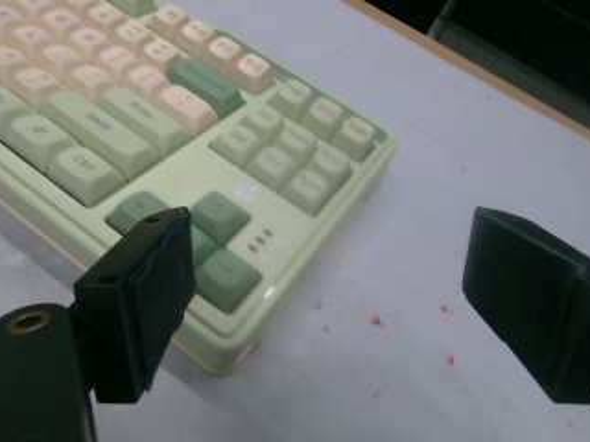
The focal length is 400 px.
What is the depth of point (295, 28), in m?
0.34
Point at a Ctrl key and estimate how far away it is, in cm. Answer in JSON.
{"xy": [82, 174], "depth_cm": 14.4}
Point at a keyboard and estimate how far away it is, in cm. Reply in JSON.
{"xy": [102, 107], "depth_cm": 17.3}
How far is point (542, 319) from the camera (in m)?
0.08
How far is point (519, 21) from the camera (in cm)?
136.5
